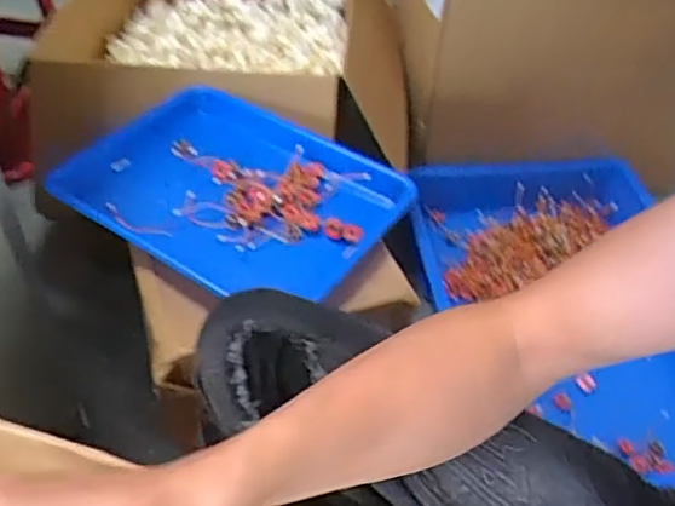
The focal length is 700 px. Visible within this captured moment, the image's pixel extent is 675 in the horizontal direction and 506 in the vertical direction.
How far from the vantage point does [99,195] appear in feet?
2.467

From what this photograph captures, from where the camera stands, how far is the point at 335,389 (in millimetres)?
362

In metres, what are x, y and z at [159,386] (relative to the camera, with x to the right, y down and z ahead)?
(-0.162, 0.122, 0.634)

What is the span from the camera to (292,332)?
1.421ft

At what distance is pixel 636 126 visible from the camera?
1177 mm

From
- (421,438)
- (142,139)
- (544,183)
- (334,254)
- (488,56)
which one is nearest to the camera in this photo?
(421,438)

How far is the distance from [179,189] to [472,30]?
1.752ft

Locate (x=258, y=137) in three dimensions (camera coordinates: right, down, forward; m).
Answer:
(-0.094, -0.137, 0.824)

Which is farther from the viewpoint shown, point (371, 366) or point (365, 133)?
point (365, 133)

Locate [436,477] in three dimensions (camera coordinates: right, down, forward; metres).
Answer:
(0.060, 0.136, 0.422)

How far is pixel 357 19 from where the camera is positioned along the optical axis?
45.04 inches

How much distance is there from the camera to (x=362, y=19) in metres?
1.144

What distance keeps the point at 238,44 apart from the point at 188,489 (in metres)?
1.134

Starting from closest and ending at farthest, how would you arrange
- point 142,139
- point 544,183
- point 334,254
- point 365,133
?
point 334,254 < point 142,139 < point 365,133 < point 544,183

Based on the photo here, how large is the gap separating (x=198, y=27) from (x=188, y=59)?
127mm

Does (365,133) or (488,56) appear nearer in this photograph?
(365,133)

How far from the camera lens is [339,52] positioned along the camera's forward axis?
4.051ft

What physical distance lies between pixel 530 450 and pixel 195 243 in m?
0.407

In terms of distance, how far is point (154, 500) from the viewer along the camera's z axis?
288 mm

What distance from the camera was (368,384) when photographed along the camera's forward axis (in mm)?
371

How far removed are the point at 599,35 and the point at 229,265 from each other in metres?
0.714

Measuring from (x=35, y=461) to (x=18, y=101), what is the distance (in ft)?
2.822

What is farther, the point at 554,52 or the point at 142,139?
the point at 554,52
